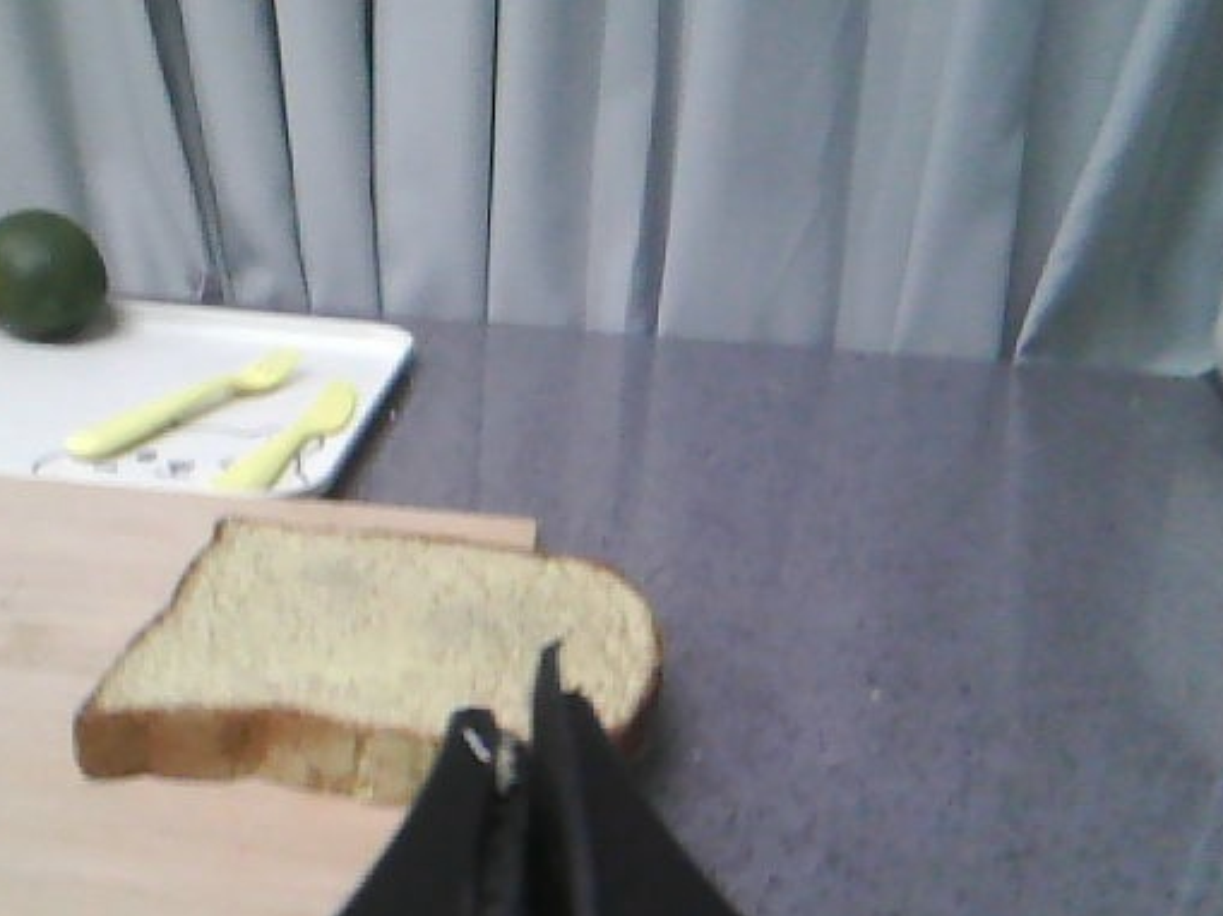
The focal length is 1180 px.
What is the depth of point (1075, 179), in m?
0.689
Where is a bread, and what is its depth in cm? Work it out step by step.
Position in the image: (308, 655)
Edge pixels: (130, 643), (654, 690)
Apparent span = √((654 − 130)² + (690 − 643)²) = 526 px
Real span ≈ 13.9 cm
Depth = focal length × real span / apparent span = 1180 × 13.9 / 526 = 31.2 cm
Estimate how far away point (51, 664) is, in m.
0.338
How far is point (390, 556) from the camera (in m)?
0.373
